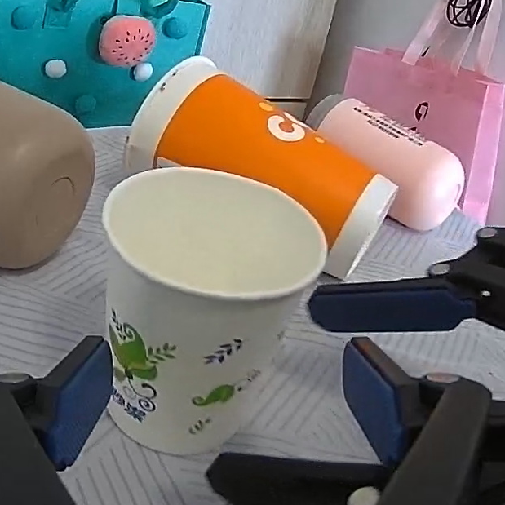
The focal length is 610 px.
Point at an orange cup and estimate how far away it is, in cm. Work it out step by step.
Location: (197, 117)
Endpoints: (144, 103), (381, 222)
Apparent size = sqrt((381 - 144)**2 + (222 - 103)**2) = 265 px
True size ~ 13.9 cm
Depth = focal length * true size / apparent size = 610 * 13.9 / 265 = 32.0 cm
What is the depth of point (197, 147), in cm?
31.9
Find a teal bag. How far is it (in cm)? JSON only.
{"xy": [48, 10], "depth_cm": 69.0}
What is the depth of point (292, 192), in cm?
31.0
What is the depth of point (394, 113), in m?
1.01
